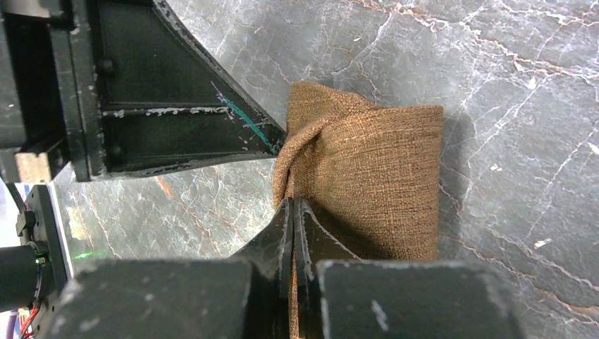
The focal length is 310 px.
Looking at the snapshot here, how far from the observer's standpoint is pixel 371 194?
115 millimetres

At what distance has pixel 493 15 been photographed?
0.122m

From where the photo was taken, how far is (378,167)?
0.113 metres

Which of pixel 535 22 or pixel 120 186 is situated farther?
pixel 120 186

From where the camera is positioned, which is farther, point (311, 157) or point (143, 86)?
point (311, 157)

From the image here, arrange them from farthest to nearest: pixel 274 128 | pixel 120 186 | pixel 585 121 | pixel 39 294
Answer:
1. pixel 39 294
2. pixel 120 186
3. pixel 274 128
4. pixel 585 121

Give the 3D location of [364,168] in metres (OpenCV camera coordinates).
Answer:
(0.025, -0.001, 0.116)

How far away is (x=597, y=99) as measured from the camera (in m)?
0.103

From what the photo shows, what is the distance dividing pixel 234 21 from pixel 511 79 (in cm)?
16.6

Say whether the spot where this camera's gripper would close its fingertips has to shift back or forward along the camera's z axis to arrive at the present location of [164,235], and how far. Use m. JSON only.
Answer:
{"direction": "forward", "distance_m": 0.078}

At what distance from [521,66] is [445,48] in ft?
0.097

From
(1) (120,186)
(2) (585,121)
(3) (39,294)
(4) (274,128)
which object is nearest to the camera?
(2) (585,121)

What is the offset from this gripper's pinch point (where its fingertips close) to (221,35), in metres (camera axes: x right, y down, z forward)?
(-0.052, -0.111, 0.062)

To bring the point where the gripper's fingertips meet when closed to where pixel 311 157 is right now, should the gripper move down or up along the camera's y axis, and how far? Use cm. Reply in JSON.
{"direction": "up", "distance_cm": 2.2}

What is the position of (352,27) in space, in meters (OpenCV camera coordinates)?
(0.028, -0.074, 0.156)

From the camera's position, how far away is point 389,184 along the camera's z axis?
4.41 inches

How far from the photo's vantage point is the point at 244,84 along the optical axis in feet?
0.639

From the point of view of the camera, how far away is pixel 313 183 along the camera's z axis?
0.134 metres

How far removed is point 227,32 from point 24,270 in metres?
0.307

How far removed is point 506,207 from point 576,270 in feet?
0.090

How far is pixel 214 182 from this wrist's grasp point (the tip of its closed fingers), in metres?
0.076

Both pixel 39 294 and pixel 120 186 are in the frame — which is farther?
pixel 39 294

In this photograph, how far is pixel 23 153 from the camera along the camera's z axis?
82 mm

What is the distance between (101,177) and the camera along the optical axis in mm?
105

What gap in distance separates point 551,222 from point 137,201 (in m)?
0.266

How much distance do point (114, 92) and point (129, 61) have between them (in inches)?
0.49

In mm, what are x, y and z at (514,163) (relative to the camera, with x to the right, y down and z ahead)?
(81, -3, 114)
